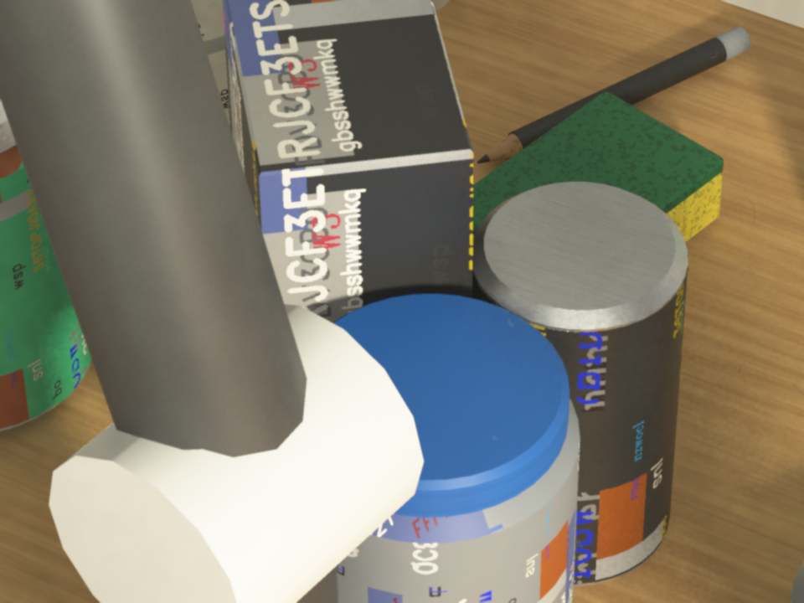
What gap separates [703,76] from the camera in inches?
47.54

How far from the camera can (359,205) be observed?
0.92 m

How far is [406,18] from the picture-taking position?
0.96 meters

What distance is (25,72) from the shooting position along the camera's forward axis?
0.74 metres

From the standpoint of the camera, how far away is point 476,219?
3.629 ft

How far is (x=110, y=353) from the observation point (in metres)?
0.78

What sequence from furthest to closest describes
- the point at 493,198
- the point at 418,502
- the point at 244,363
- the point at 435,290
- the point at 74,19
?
the point at 493,198
the point at 435,290
the point at 418,502
the point at 244,363
the point at 74,19

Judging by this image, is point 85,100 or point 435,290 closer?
point 85,100

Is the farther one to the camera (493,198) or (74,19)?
(493,198)

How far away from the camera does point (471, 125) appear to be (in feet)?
3.90

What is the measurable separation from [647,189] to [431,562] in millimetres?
261

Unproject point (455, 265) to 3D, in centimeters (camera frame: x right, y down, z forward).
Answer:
(1.6, -1.1, 94.1)

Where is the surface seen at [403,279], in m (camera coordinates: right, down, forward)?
(0.000, -0.007, 0.942)

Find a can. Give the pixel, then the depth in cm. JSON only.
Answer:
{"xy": [607, 345], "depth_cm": 94.2}

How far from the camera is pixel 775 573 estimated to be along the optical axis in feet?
3.36

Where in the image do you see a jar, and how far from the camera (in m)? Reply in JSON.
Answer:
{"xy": [475, 458], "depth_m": 0.887}

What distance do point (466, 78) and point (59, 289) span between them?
22.8 centimetres

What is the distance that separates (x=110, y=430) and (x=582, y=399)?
197mm

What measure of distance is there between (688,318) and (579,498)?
5.64 inches
